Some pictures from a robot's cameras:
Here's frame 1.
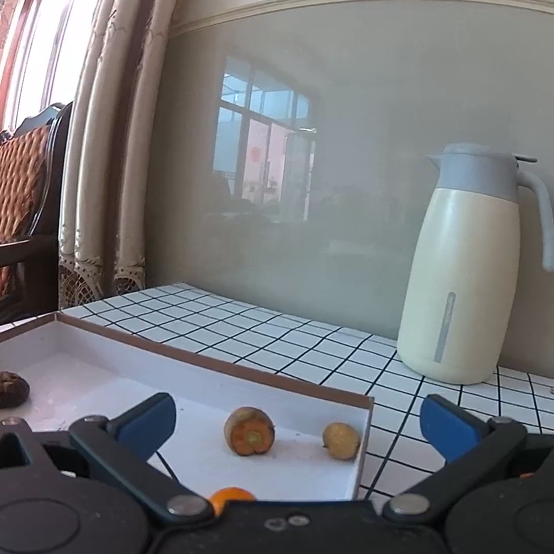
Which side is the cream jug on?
Right
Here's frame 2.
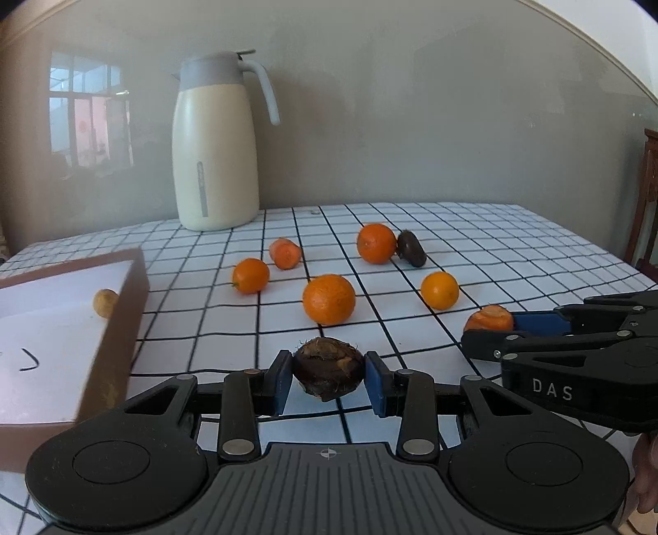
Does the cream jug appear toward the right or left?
Left
